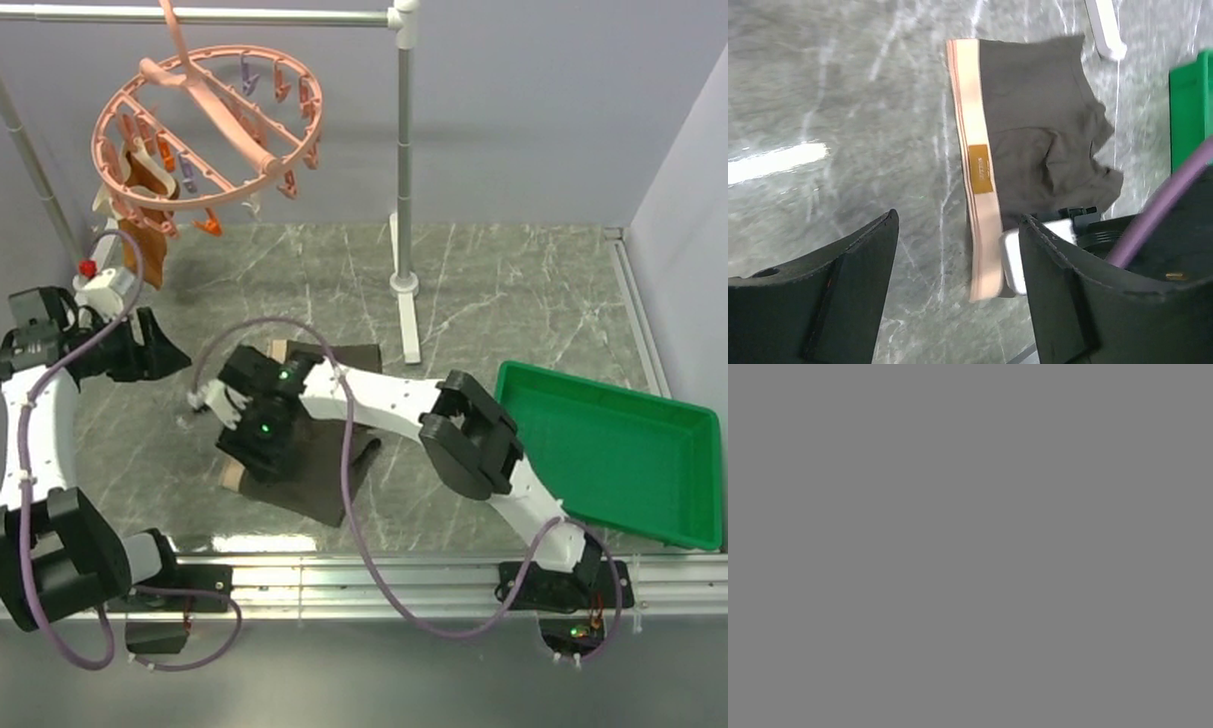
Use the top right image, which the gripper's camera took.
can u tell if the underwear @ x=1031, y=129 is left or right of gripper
right
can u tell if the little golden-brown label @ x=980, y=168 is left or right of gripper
right
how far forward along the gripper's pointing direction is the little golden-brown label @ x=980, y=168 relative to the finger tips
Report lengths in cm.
approximately 15.5 centimetres
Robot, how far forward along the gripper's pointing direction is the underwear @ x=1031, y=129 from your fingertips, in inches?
approximately 8.7 inches
